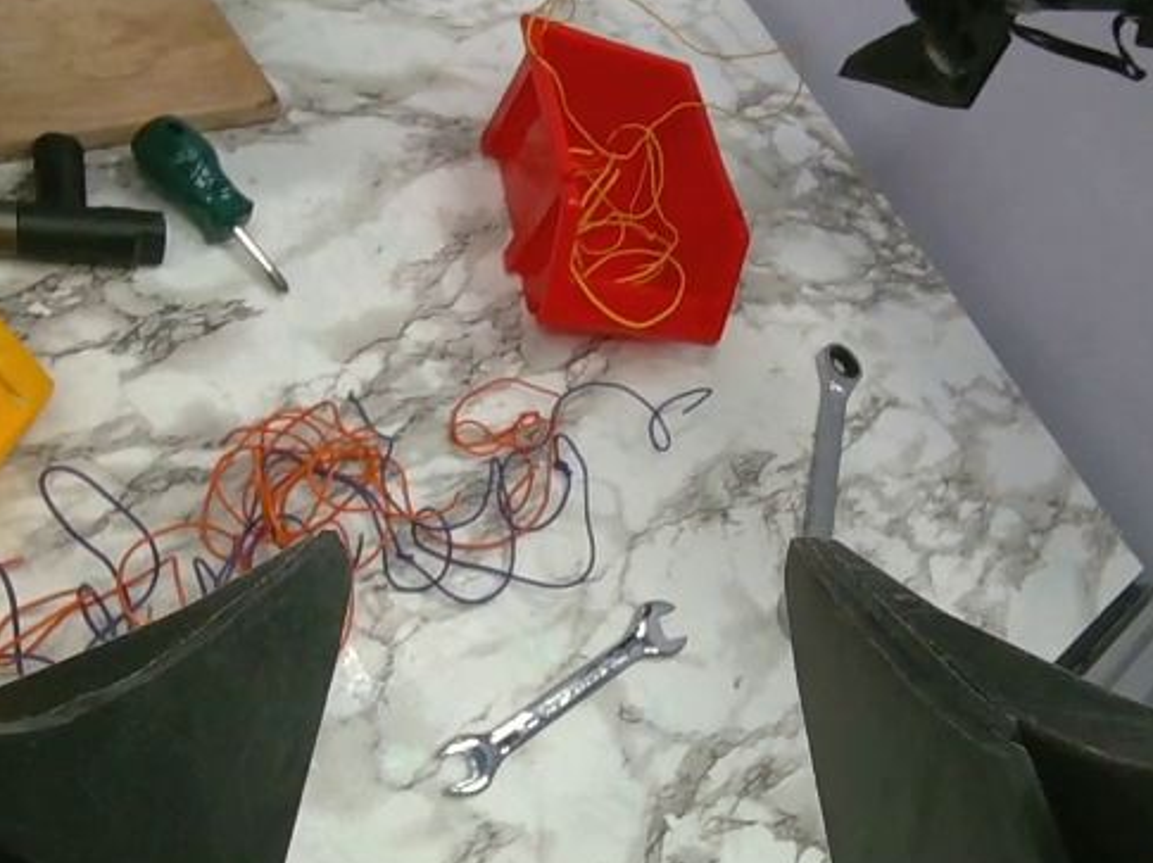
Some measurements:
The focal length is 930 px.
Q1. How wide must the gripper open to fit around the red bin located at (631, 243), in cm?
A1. 15.4 centimeters

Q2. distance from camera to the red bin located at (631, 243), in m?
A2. 0.561 meters

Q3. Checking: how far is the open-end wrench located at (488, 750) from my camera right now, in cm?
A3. 40.2 centimeters

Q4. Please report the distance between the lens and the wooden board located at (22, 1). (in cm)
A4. 44.7 centimeters

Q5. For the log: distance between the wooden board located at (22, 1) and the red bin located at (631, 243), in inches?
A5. 13.1 inches

